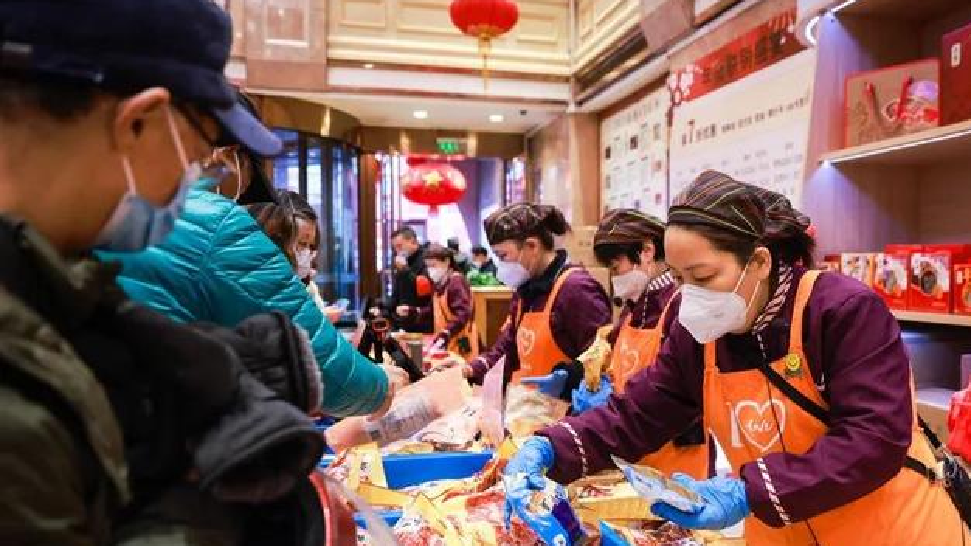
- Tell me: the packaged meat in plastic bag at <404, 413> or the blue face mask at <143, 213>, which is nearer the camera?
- The blue face mask is nearer the lens.
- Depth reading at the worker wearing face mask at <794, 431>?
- Estimated at 2.22 m.
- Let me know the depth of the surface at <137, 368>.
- Roughly 1.21 m.
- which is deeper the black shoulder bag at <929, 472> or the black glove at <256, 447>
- The black shoulder bag.
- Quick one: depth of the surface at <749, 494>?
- The depth is 2.09 m.
